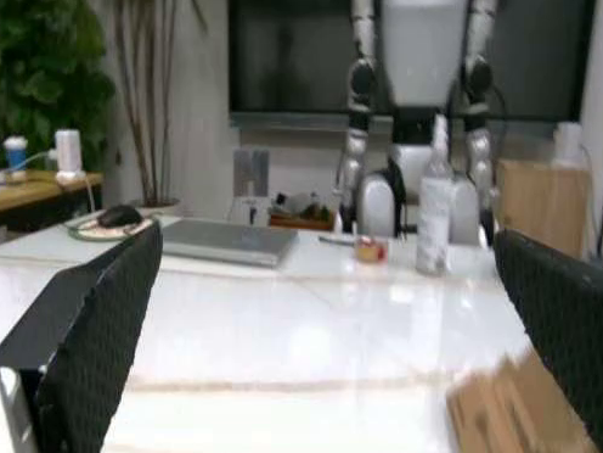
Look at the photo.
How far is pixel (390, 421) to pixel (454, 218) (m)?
0.73 meters
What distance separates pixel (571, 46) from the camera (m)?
2.02 meters
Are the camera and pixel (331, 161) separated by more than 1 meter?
yes
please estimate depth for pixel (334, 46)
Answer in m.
2.32 meters
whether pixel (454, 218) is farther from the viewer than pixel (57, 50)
no
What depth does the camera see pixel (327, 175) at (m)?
2.56 meters
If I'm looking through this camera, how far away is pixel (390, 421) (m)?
0.40 meters
